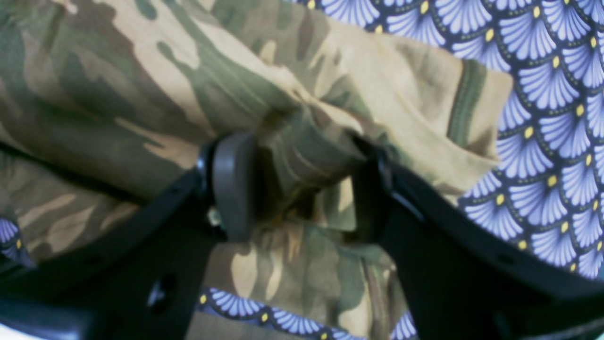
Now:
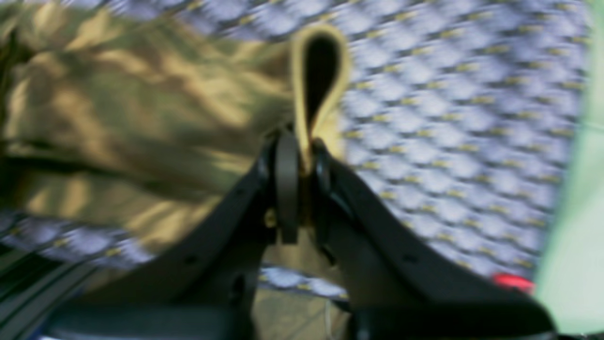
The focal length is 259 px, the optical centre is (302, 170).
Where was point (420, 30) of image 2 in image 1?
out of view
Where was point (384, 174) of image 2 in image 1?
hidden
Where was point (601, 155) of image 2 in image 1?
out of view
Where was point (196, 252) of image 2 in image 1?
on the gripper
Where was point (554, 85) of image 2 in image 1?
out of view
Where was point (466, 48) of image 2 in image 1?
out of view
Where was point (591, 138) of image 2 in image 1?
out of view
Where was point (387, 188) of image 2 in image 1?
hidden
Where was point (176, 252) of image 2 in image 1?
on the gripper
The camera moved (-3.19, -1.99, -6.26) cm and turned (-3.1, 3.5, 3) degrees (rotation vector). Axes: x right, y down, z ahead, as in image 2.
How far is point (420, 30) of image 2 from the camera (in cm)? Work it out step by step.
Match in image 1: out of view, so can't triangulate
Depth by eye: about 19.2 cm
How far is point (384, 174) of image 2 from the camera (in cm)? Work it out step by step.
Match in image 1: hidden, so can't triangulate
Depth by eye: about 21.1 cm
